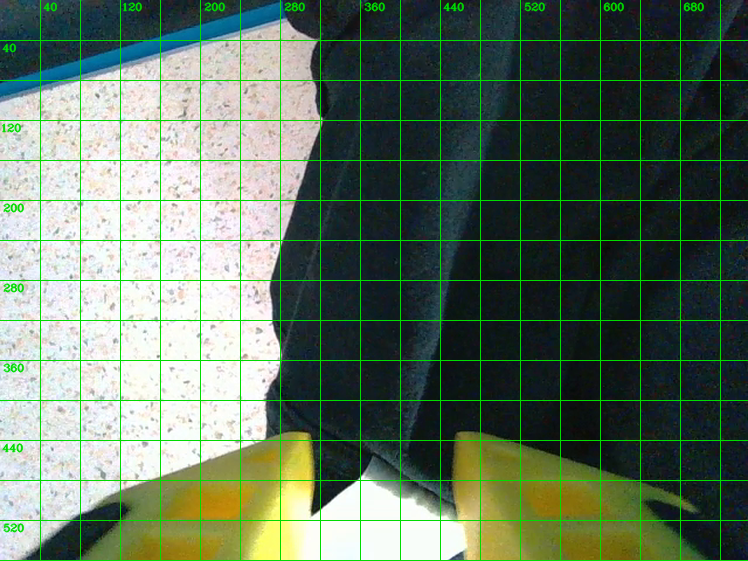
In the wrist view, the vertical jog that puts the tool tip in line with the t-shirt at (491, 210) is 2.9 centimetres up.
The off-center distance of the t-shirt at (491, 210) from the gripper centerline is 3.5 centimetres to the right.
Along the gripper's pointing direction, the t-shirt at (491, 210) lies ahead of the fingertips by 7.2 centimetres.
